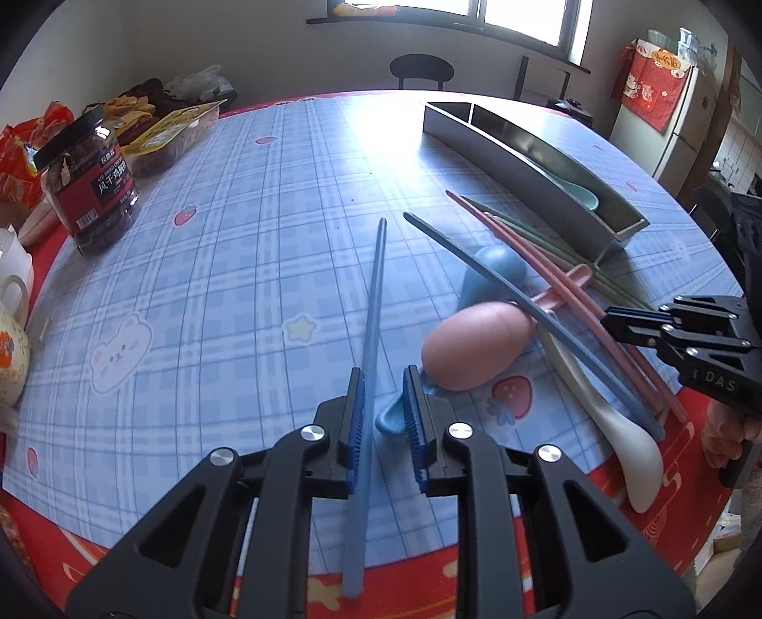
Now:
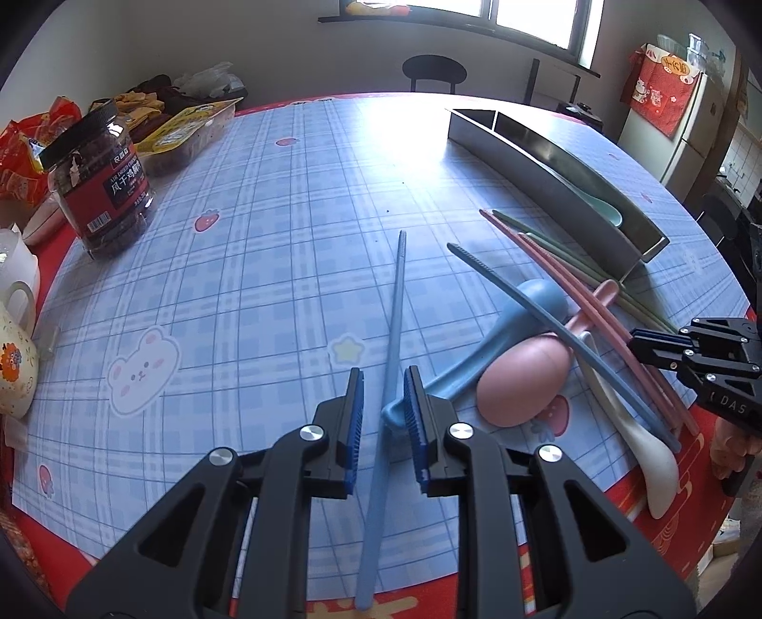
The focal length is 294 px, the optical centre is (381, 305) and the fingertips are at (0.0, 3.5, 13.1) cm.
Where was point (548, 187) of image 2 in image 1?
[519, 173]
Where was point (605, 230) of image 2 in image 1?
[578, 212]
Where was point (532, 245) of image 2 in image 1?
[496, 227]
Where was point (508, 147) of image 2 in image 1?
[479, 136]
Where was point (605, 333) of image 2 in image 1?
[578, 312]
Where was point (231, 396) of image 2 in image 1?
[193, 372]
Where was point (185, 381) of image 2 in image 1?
[155, 360]
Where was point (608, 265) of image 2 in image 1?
[582, 247]
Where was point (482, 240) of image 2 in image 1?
[446, 224]
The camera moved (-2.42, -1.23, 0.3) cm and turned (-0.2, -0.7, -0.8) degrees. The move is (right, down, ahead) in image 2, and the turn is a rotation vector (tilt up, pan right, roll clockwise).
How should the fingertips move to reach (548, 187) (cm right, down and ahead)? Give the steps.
In image 1: (519, 173)
Lens distortion: too large to triangulate
Estimated depth ≈ 22.3 cm
Right of the camera ≈ 15.4 cm
Down from the camera ≈ -10.9 cm
From the fingertips = (right, down, depth) − fingertips = (15.4, -10.9, 22.3) − (0.0, 3.5, 13.1) = (15.4, -14.4, 9.2) cm
Between the fingers? no
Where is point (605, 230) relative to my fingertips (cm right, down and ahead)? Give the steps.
In image 1: (578, 212)
Lens distortion: too large to triangulate
Estimated depth ≈ 18.2 cm
Right of the camera ≈ 18.3 cm
Down from the camera ≈ -6.2 cm
From the fingertips = (right, down, depth) − fingertips = (18.3, -6.2, 18.2) − (0.0, 3.5, 13.1) = (18.3, -9.7, 5.1) cm
Between the fingers? no
